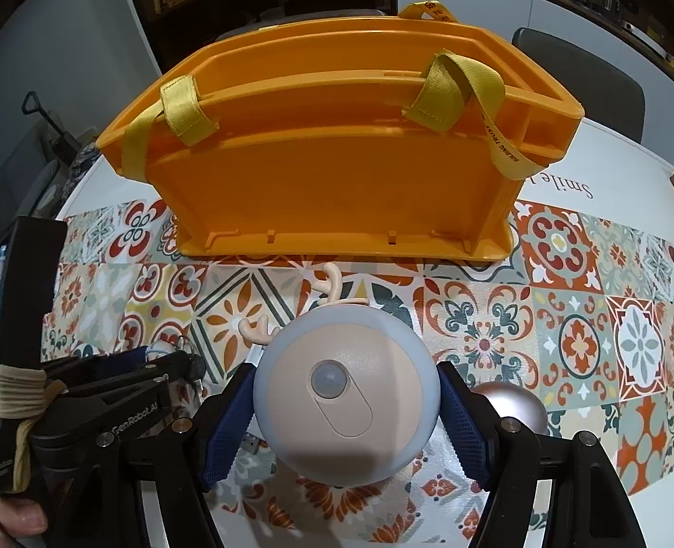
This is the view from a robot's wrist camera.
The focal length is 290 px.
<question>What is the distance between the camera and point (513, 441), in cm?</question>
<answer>Estimated at 6.0cm.</answer>
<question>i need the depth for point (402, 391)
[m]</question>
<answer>The camera is 0.090m from point (402, 391).</answer>
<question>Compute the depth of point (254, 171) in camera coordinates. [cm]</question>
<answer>Close to 16.1cm.</answer>
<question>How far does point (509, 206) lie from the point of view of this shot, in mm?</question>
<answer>Roughly 178mm from the viewpoint.</answer>
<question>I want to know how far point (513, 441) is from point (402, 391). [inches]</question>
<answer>Around 1.6in, point to point.</answer>
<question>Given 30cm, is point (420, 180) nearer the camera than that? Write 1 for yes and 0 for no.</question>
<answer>1</answer>
